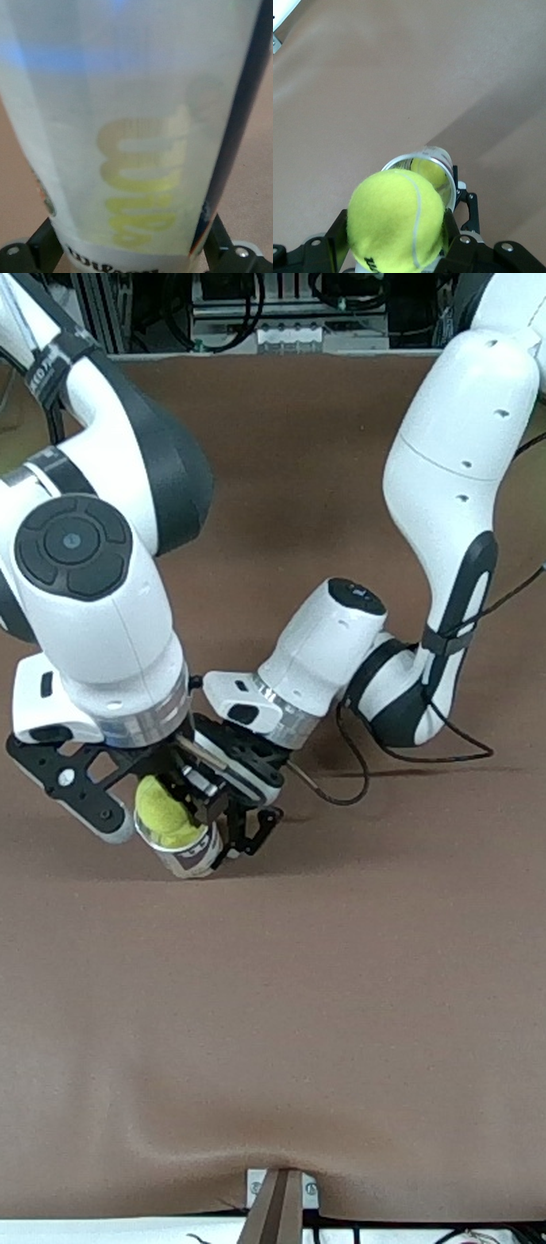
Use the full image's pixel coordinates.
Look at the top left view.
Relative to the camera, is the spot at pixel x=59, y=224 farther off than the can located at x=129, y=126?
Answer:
Yes
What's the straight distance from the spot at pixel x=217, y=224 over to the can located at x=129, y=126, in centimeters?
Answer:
It comes to 9.5 centimeters.
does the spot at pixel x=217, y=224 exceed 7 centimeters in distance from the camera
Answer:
Yes
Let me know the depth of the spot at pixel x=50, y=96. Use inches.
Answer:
It's roughly 2.5 inches from the lens.
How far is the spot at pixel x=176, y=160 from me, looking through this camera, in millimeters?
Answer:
The depth is 73 millimeters.
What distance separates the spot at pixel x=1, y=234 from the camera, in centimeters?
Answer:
About 19.1 centimeters from the camera.
